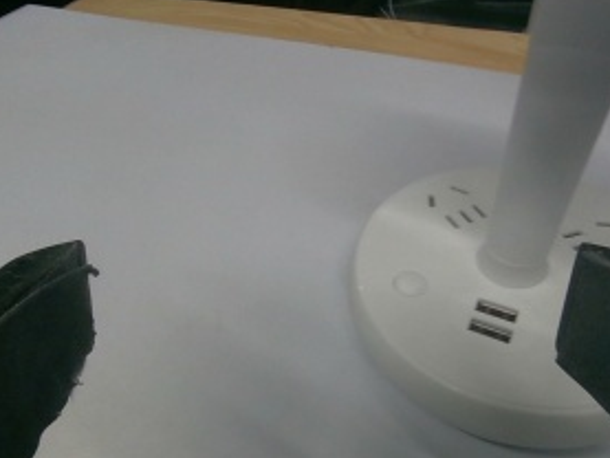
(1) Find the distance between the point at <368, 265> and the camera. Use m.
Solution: About 0.188 m from the camera.
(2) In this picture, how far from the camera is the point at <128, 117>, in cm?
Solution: Maybe 33.8 cm.
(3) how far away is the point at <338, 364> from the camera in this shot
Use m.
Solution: Maybe 0.192 m.
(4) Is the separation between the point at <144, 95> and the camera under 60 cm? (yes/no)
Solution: yes
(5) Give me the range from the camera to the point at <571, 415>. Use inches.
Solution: The point at <571, 415> sits about 5.7 in away.
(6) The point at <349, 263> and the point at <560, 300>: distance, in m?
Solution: Around 0.089 m, point to point.
